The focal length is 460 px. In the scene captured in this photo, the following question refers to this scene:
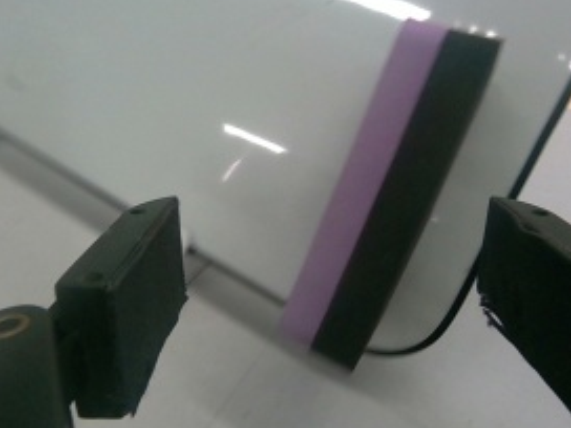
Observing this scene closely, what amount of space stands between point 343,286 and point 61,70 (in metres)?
0.195

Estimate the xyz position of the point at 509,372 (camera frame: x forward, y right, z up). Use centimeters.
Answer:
(21.6, 10.6, -7.5)

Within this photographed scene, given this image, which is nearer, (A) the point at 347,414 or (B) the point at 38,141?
(A) the point at 347,414

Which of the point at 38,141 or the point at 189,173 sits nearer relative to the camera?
the point at 189,173

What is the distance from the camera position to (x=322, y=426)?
0.195 metres

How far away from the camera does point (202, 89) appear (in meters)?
0.209

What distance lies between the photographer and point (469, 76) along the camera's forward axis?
5.15 inches

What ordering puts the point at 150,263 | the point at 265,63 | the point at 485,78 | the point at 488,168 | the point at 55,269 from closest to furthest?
the point at 150,263, the point at 485,78, the point at 488,168, the point at 265,63, the point at 55,269

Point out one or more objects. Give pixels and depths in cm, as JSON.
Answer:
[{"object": "eraser", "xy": [393, 187], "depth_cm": 13.7}]

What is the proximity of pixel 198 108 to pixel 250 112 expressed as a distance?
0.027 meters

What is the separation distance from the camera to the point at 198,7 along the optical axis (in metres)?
0.207

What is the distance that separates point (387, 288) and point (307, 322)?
0.089ft

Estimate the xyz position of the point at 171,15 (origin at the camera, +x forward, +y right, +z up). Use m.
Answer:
(0.213, -0.054, 0.094)

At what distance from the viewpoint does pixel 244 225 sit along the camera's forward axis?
0.204 m

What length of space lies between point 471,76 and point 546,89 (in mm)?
48

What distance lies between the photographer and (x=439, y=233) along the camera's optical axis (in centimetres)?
17.5

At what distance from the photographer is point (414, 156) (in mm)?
135

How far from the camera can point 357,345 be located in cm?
14.4
